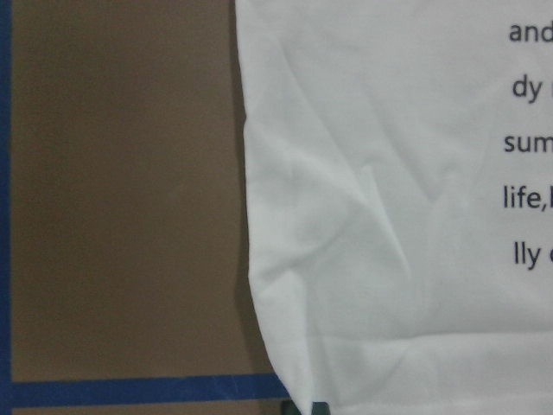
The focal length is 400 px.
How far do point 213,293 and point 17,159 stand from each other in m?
0.094

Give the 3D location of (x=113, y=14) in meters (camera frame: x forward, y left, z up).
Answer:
(0.161, 0.066, 0.079)

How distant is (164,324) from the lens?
16.2 cm

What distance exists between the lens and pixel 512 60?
174 millimetres

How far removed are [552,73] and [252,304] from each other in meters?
0.165

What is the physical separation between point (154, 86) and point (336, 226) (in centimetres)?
9.4

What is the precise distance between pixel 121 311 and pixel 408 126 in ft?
0.462

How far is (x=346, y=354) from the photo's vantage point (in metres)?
0.169

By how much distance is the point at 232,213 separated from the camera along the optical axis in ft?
0.541

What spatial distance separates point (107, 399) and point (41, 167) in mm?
96

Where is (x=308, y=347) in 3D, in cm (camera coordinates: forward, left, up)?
(16.7, -1.3, -5.7)

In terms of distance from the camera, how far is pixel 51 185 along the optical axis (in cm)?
15.9

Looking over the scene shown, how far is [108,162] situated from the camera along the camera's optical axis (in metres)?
0.161

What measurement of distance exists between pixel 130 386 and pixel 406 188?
0.458ft

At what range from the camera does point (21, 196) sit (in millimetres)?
159

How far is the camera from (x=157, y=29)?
0.163 meters

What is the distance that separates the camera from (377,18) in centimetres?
17.0

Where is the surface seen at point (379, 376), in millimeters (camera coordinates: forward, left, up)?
(170, -43, -70)
